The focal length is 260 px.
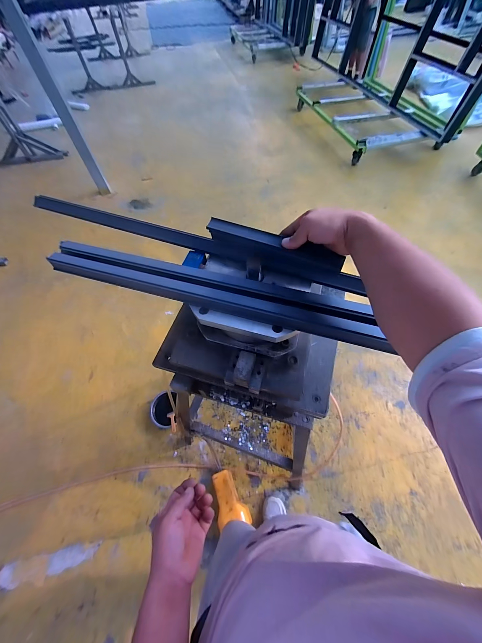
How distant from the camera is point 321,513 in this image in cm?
119.7

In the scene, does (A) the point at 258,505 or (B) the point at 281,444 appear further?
(B) the point at 281,444

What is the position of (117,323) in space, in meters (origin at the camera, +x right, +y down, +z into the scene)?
(-0.871, 0.013, 1.817)

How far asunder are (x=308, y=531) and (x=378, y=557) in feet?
0.318

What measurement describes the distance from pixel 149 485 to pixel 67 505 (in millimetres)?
400

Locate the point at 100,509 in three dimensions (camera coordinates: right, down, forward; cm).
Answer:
(-69.0, 92.5, 126.3)

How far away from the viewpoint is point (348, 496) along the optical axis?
123.9 centimetres

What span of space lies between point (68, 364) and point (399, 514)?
2024mm

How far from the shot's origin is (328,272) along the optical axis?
44.9 centimetres

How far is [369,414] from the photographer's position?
1440 mm

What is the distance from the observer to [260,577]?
1.094ft

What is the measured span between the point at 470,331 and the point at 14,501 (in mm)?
1897

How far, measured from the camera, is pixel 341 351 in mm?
1638

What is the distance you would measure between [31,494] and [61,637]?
1.903ft

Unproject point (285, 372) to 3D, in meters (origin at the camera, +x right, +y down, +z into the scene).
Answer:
(0.089, 0.104, 0.518)

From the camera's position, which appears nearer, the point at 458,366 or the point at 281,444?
the point at 458,366

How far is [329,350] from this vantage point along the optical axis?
0.583 m

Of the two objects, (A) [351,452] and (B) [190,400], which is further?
(A) [351,452]

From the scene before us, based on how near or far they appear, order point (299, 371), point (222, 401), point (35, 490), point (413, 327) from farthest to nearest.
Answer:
point (35, 490)
point (222, 401)
point (299, 371)
point (413, 327)

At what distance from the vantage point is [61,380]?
1.623 m

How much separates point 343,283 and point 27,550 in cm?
177.4

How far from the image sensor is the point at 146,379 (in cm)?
158.3

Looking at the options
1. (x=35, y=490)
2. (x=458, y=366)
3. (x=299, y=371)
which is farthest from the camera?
(x=35, y=490)
